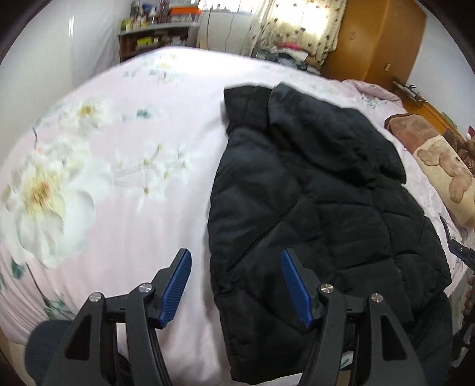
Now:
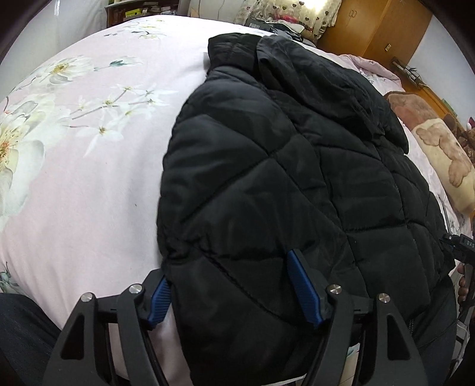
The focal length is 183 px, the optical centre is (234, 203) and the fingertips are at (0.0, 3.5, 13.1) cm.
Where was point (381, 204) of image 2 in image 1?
[368, 245]
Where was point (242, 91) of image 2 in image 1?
[259, 161]
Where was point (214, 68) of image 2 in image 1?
[233, 129]
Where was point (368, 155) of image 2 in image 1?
[360, 204]
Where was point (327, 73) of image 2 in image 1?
[328, 127]
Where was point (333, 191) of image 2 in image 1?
[329, 238]
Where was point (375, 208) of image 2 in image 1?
[362, 248]
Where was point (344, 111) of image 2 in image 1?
[342, 164]
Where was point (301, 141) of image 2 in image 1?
[305, 202]
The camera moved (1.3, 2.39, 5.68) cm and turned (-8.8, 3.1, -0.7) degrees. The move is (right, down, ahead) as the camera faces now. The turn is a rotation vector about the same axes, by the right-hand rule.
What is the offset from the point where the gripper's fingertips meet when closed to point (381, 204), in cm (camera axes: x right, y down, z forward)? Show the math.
Match in image 1: (368, 245)
Lens distortion: large, but it mostly cancels out here
Without the rotation = (368, 245) rotated by (8.8, -3.1, 0.7) degrees = (350, 217)
Disparity in x = 350 − 381 = -31 px
Pixels from centre = 350 − 234 = 116 px
Depth = (focal length × move right − pixels from centre × move ahead) ÷ disparity = (183 × 1.3 − 116 × 5.68) ÷ (-31) = (237.9 − 658.88) ÷ (-31) = -420.98 ÷ (-31) = 13.6 cm
Right of the camera ≈ 14.5 cm
Down from the camera ≈ 0.0 cm
Offset = (right, down, depth) − fingertips = (14.5, 0.0, 13.6) − (0.0, 3.5, 13.1) = (14.5, -3.5, 0.5) cm
Between the fingers? no
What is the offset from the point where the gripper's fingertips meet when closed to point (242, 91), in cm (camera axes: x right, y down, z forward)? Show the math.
Match in image 1: (259, 161)
Lens distortion: too large to triangulate
Depth ≈ 14.9 cm
Right of the camera ≈ 0.8 cm
Down from the camera ≈ -10.6 cm
Offset = (right, down, depth) − fingertips = (0.8, -10.6, 14.9) − (0.0, 3.5, 13.1) = (0.8, -14.1, 1.8) cm
Between the fingers? no
